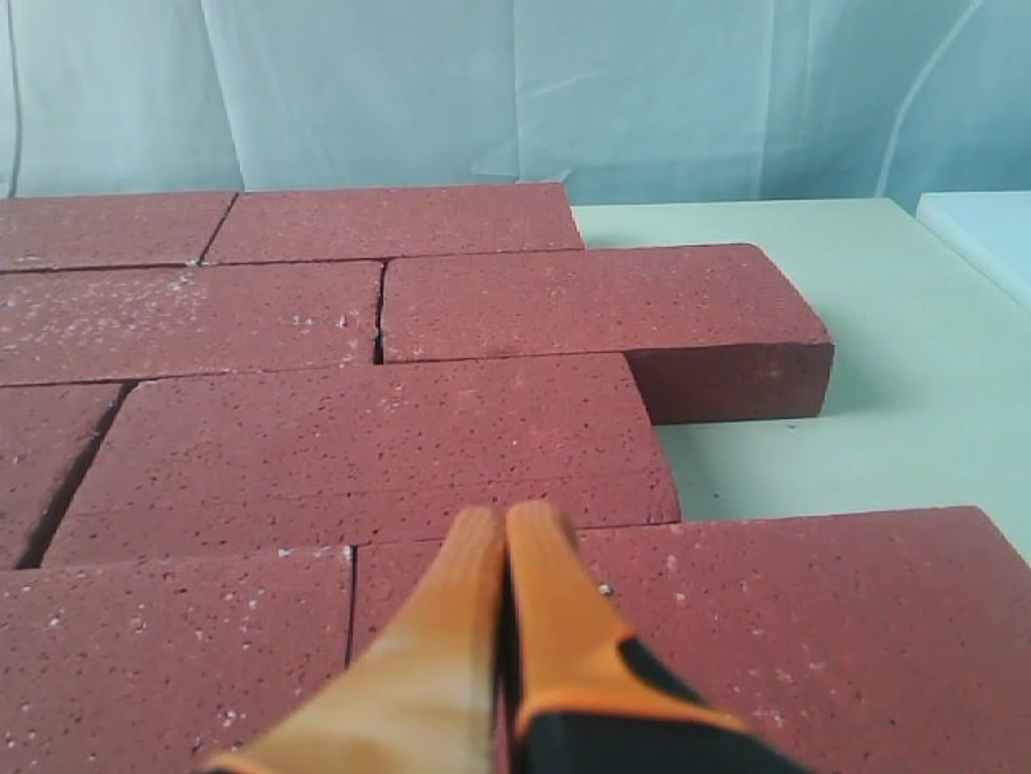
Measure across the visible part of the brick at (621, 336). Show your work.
Physical size ~ 23.1 cm
Endpoints: (384, 346), (826, 329)
Size in the image = sqrt((826 - 384)**2 + (346 - 329)**2) = 442 px
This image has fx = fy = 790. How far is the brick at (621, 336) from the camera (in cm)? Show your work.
Depth = focal length * physical size / size in the image = 790 * 23.1 / 442 = 41.3 cm
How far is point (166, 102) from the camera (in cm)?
67.2
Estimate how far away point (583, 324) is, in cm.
42.1
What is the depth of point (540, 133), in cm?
69.2
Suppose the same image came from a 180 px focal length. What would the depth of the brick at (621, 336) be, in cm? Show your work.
Depth = focal length * physical size / size in the image = 180 * 23.1 / 442 = 9.4 cm
